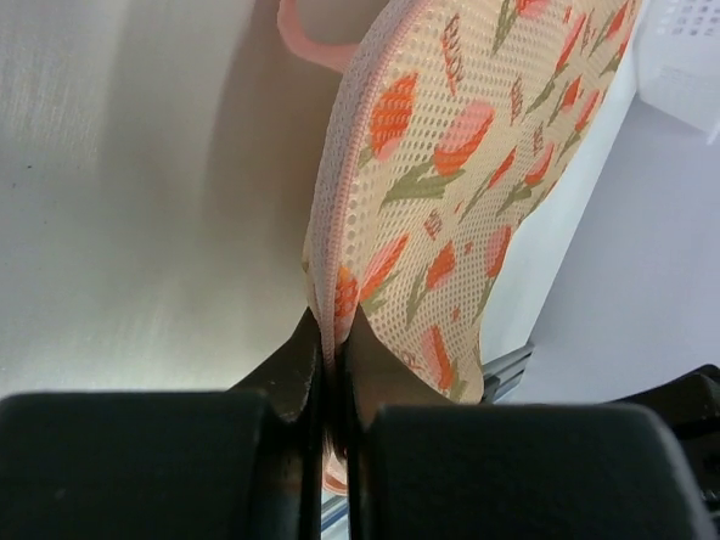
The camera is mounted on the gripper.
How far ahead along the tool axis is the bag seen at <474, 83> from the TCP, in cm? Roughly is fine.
About 4 cm.

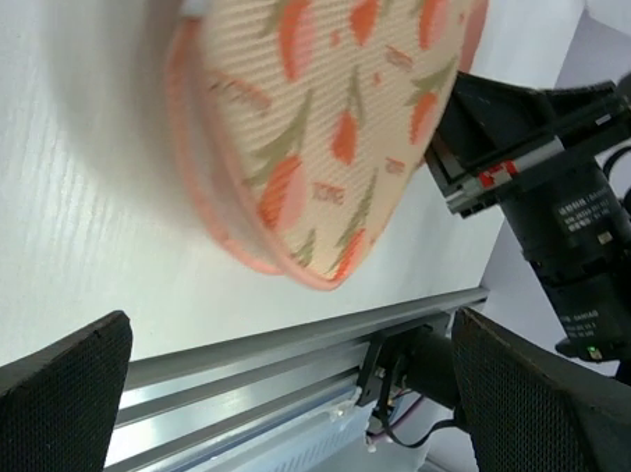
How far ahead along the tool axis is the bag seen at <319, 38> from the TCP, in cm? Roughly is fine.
About 10 cm.

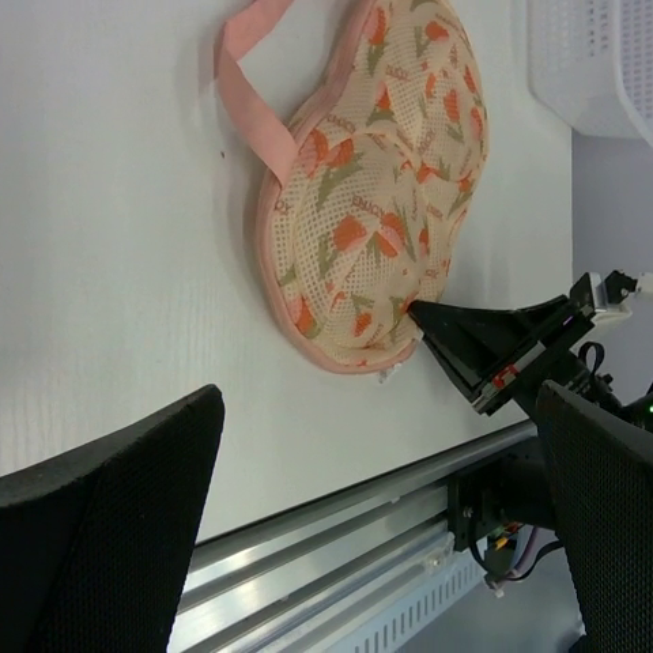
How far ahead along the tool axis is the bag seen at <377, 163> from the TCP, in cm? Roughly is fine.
About 21 cm.

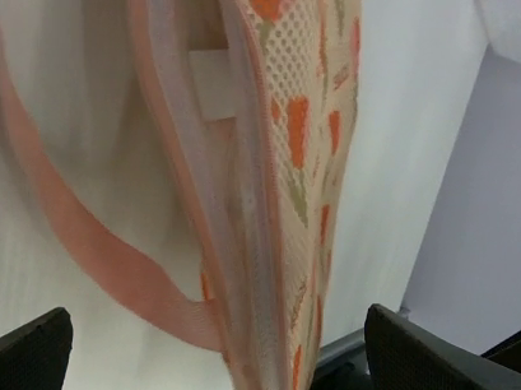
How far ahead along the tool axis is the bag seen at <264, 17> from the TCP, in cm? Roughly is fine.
About 4 cm.

